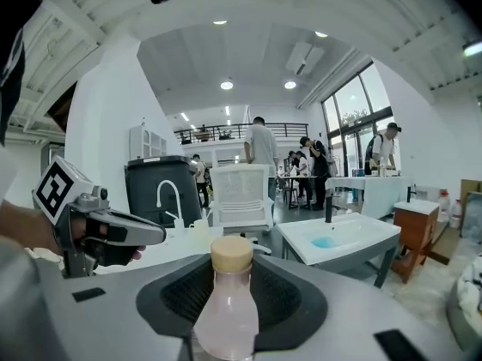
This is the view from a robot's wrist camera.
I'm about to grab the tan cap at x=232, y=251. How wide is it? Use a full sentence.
The span of the tan cap at x=232, y=251 from edge to edge is 1.3 inches.
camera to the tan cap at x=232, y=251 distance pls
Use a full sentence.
The distance between the lens and the tan cap at x=232, y=251 is 3.8 inches.
